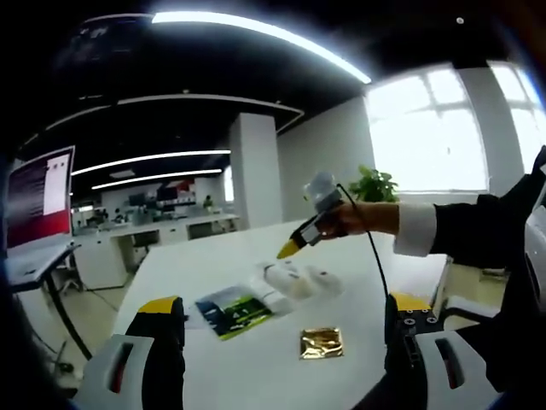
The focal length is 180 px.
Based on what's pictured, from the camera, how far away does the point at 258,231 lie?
3.732ft

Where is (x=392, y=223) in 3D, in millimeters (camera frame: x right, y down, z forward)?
(208, 16, 294)

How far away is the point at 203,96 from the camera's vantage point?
2163mm

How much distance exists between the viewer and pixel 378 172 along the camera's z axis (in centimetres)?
111.4

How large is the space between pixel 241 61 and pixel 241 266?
2.463m

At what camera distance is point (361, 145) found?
2473 millimetres

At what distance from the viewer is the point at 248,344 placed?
0.224 metres

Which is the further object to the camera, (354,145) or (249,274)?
(354,145)

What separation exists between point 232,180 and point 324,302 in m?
3.470

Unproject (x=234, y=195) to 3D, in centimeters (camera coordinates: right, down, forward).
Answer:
(-92.8, -38.8, 349.3)

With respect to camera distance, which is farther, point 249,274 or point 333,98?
point 333,98

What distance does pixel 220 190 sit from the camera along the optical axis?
5.392 meters

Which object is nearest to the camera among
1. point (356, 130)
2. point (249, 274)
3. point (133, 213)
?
point (249, 274)

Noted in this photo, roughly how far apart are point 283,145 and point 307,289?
174.32 inches

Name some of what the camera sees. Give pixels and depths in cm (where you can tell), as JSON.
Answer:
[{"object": "gold foil sachet", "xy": [322, 342], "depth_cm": 21.5}, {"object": "potted plant", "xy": [373, 184], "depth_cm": 104.7}, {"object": "red-lit monitor", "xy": [40, 198]}]

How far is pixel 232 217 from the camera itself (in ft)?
9.219

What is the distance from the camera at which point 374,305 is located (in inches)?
11.12

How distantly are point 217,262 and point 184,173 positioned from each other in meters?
5.614
